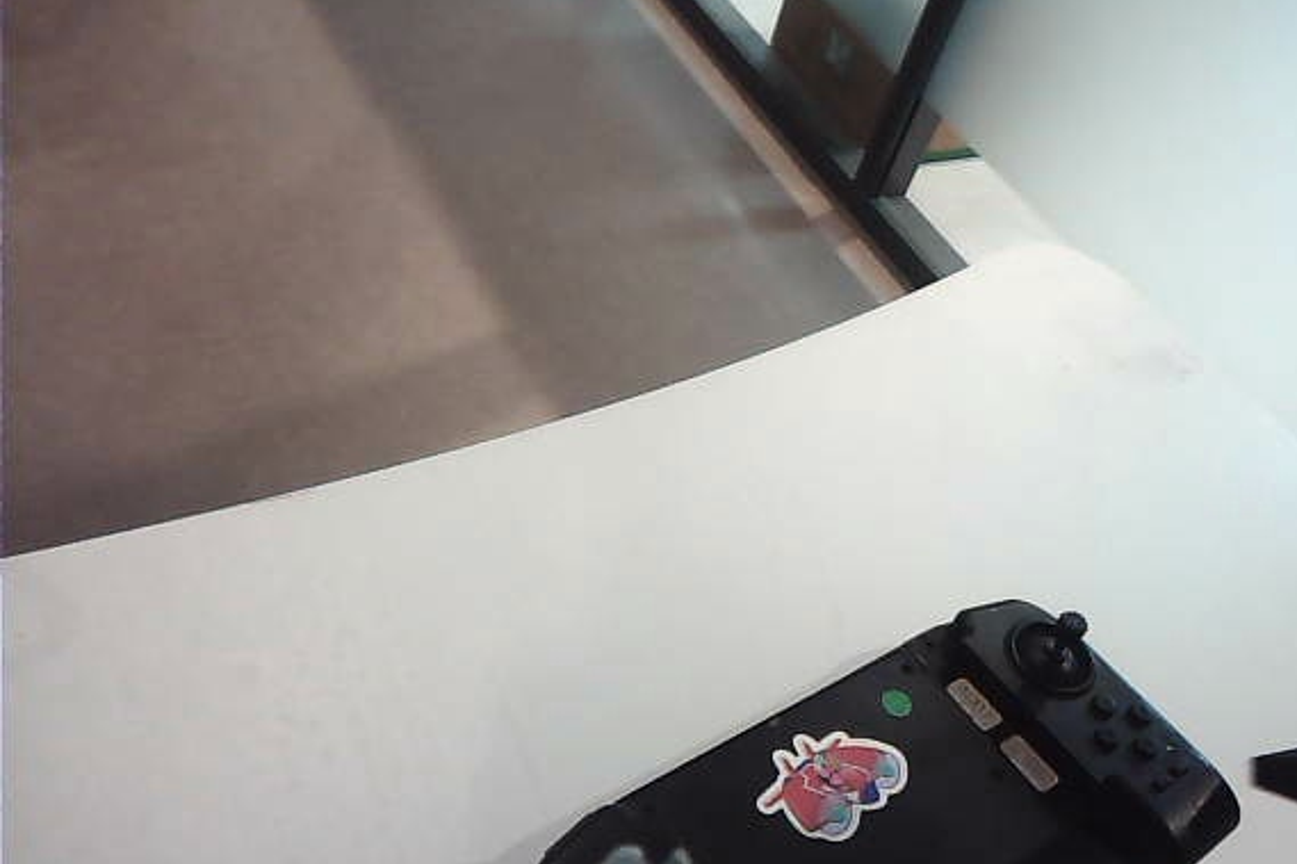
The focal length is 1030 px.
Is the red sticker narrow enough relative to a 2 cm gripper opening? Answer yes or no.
no

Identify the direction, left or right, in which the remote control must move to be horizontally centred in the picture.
left

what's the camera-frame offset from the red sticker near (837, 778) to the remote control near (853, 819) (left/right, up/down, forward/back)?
right by 0.4 cm, down by 1.0 cm, back by 0.9 cm

